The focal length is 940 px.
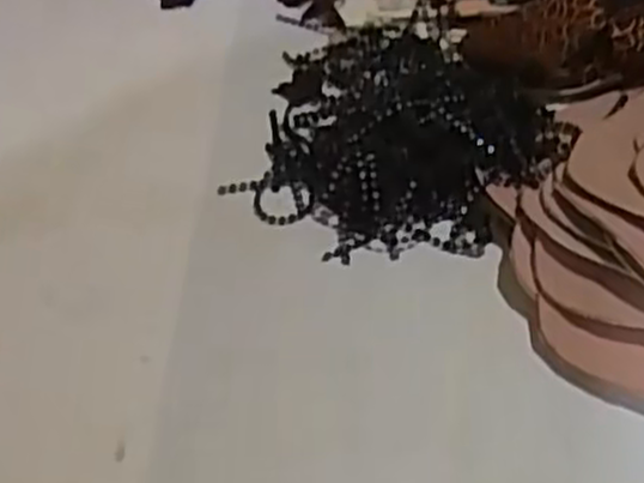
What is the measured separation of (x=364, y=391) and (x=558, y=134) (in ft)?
0.543

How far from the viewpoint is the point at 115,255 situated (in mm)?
488

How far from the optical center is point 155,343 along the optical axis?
1.457 ft

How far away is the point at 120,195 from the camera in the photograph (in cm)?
51.1

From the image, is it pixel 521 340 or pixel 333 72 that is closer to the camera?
pixel 521 340

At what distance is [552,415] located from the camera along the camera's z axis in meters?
0.402

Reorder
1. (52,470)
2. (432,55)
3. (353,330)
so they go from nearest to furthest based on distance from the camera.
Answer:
(52,470) → (353,330) → (432,55)

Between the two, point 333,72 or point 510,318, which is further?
point 333,72

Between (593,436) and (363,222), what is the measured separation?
0.153 metres

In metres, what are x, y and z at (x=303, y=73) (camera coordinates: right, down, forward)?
(-0.011, -0.102, 0.565)

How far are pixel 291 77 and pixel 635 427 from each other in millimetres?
288

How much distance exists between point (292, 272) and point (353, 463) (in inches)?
4.14

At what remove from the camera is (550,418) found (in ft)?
1.317

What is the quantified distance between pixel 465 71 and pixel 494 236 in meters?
0.117

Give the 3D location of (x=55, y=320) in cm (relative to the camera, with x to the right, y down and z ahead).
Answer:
(-12.4, 3.6, 45.9)

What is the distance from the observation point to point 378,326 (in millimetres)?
447

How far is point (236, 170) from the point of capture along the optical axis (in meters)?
0.511

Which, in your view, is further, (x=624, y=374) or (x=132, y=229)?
(x=132, y=229)

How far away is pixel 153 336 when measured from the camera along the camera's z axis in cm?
44.7

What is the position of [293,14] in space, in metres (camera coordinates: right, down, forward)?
(-0.019, -0.150, 0.616)

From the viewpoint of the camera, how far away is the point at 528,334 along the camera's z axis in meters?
0.429

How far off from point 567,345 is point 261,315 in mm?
143

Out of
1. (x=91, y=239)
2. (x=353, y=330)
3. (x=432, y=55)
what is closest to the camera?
(x=353, y=330)
